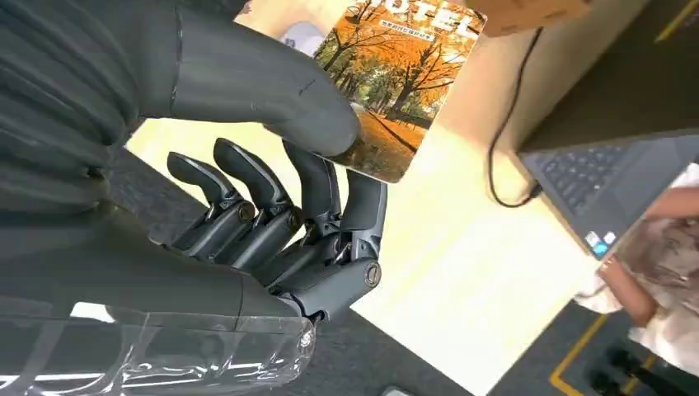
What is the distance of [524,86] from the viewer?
427mm

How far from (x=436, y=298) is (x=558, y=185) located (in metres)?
0.21

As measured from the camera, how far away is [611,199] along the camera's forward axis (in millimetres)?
491

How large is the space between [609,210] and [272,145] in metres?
0.47

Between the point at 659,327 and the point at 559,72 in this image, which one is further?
the point at 659,327

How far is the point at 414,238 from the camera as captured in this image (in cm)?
43.3

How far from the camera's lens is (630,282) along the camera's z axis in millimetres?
756

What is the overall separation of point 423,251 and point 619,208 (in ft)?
0.99

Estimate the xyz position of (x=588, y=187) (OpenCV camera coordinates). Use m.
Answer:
(0.320, -0.017, 0.473)

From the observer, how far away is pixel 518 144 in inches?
17.53

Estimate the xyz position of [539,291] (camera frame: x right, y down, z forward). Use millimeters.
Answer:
(270, 130, 504)

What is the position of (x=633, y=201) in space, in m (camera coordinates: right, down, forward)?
(0.406, 0.002, 0.506)

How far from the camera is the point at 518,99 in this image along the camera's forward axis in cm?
42.9

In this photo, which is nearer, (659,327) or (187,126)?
(187,126)

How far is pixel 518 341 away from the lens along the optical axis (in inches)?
20.28

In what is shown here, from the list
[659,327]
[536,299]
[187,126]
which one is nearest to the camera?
[187,126]

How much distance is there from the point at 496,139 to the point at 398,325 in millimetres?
262

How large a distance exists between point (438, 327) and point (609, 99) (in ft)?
1.08

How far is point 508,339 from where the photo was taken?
0.51 metres

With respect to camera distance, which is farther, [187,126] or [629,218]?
[629,218]

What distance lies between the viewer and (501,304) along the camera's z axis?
1.609 ft

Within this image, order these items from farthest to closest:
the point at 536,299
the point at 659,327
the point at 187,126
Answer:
the point at 659,327, the point at 536,299, the point at 187,126

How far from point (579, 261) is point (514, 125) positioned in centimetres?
23.7
